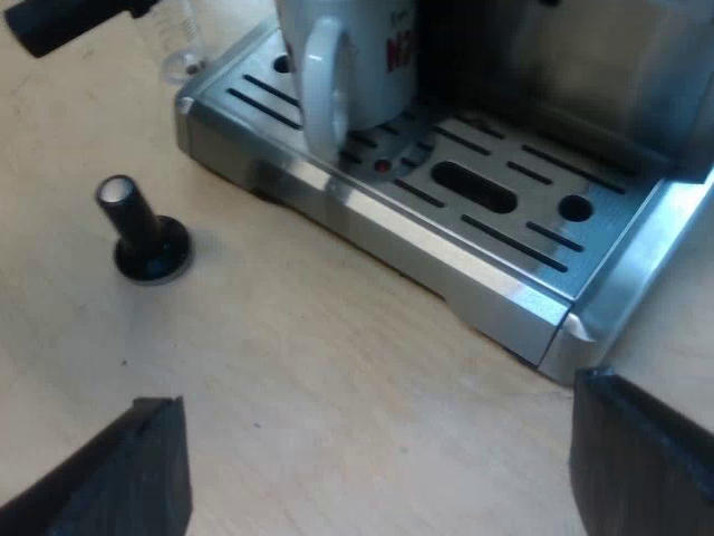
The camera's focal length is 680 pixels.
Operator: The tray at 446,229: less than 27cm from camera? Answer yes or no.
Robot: No
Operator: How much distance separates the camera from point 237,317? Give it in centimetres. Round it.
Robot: Approx. 43cm
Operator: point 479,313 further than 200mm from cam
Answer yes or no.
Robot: Yes
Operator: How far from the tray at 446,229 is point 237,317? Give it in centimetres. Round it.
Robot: Approx. 14cm
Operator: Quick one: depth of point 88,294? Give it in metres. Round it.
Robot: Approx. 0.44m
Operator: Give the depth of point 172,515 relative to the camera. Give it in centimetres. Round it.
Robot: Approx. 11cm
